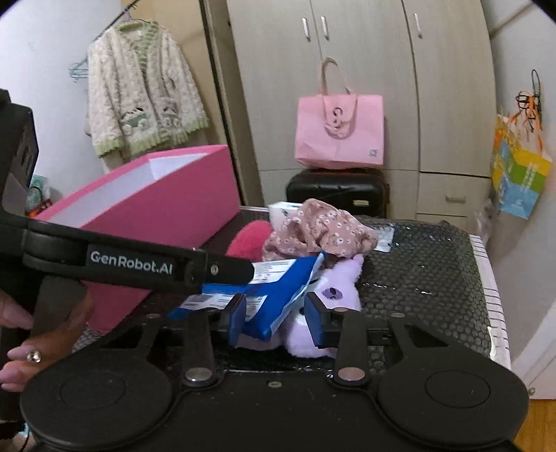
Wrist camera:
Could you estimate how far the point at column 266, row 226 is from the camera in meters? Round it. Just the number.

0.27

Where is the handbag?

The handbag is on top of the black case, in front of the cabinet.

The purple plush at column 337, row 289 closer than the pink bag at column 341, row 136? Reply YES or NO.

YES.

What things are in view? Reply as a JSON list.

["pink handbag", "black case", "pink box", "cardigan", "cabinet", "blue and white item", "light purple item", "crumpled brownish-pink item", "colorful hanging bag"]

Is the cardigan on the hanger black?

No, it's cream or off-white.

